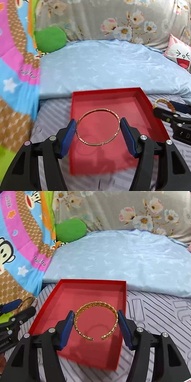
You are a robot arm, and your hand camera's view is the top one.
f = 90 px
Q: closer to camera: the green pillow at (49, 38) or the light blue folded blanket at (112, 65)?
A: the light blue folded blanket
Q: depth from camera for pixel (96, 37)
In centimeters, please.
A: 86.8 cm
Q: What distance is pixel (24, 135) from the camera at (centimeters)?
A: 20.8 cm
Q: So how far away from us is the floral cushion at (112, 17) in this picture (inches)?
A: 26.3 in
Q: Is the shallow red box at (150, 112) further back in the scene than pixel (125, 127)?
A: yes
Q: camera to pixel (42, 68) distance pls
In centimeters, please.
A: 44.8 cm
